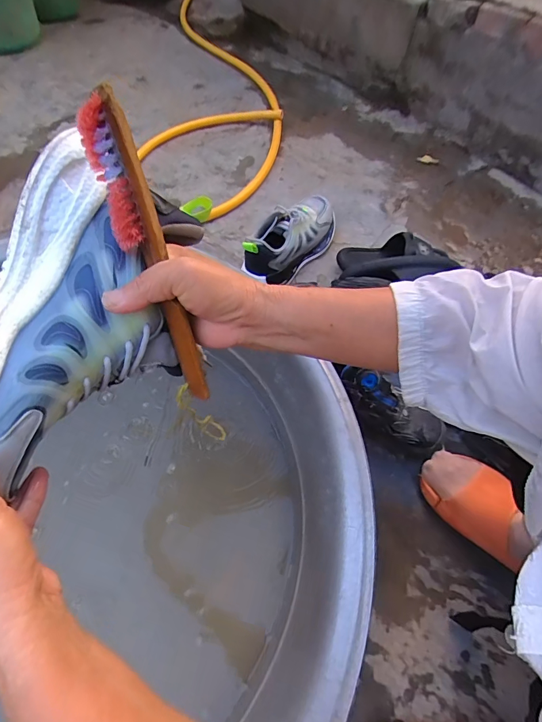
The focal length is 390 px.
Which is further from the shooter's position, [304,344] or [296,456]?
[296,456]

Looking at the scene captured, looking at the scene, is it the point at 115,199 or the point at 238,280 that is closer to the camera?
the point at 115,199

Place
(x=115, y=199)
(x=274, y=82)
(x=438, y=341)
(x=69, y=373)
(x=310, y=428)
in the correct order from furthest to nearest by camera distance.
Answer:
1. (x=274, y=82)
2. (x=310, y=428)
3. (x=438, y=341)
4. (x=69, y=373)
5. (x=115, y=199)

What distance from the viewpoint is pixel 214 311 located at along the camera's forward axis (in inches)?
10.50

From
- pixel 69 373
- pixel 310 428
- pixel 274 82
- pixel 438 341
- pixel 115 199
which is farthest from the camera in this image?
pixel 274 82

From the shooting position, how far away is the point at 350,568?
36.0cm

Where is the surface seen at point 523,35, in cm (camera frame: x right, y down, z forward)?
(54.9, -70.6, 85.6)

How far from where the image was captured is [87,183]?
0.899ft

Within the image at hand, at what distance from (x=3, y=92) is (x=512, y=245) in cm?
153.6

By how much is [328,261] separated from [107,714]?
79.3cm

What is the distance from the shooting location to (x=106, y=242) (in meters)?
0.275

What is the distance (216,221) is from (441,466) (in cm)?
71.1

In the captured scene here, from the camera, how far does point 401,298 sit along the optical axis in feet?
0.997

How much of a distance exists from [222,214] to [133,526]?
709 millimetres

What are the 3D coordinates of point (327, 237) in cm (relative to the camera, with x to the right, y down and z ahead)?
(12.2, -26.8, 85.5)

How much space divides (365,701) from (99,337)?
53.0 centimetres

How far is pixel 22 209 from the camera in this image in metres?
0.262

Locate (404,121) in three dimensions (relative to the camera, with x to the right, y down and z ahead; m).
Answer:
(0.389, -0.697, 1.148)

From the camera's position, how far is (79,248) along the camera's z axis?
276 mm

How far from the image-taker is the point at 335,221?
0.891 m

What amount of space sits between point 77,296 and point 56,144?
103 millimetres

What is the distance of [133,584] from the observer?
487 millimetres

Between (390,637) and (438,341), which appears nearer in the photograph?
(438,341)
